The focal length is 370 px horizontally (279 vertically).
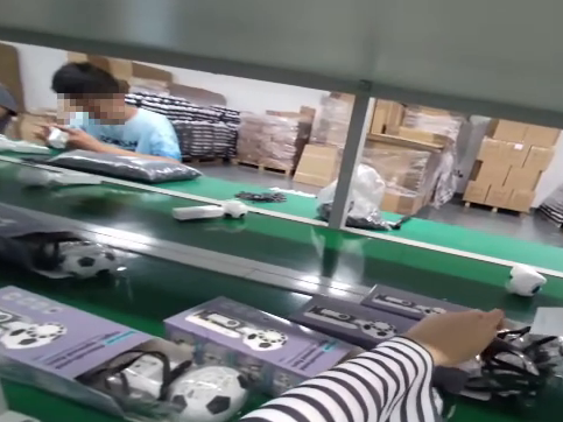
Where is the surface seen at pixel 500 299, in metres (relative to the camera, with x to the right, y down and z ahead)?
(0.463, 0.251, 0.683)

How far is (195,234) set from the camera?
1130 mm

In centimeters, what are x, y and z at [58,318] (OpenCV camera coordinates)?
(-21.6, 14.8, 44.7)

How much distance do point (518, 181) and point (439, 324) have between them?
17.702 feet

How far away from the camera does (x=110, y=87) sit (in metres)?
1.86

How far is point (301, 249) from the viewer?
1163 millimetres

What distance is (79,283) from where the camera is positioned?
689mm

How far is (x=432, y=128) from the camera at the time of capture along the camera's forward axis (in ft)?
16.02

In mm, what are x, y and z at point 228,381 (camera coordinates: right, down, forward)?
(-50, 211, 352)

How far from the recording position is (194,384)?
1.142 feet

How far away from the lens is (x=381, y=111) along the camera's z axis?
419.2 centimetres

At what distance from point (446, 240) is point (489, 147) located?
14.219ft

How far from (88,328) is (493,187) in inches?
210.44

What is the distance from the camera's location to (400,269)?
1011 mm

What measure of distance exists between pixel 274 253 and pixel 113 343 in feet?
2.42

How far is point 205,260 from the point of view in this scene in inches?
30.19

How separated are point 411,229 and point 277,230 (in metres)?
0.43
